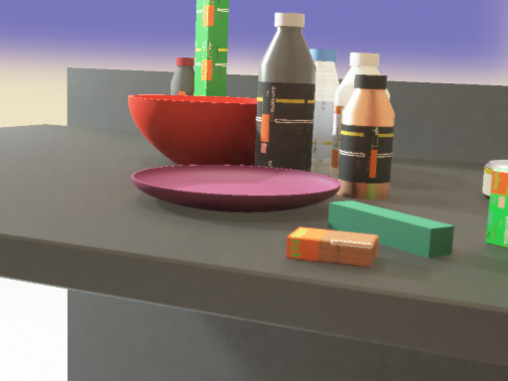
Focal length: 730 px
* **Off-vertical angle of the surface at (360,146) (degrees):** 0
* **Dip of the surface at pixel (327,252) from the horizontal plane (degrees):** 90
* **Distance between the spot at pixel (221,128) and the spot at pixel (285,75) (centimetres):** 10
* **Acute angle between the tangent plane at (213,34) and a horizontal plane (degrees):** 90
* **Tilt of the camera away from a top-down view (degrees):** 81
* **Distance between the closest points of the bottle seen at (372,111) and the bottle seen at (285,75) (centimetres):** 5
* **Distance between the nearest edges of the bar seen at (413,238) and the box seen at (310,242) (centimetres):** 3
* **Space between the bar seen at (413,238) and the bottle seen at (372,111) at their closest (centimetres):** 13
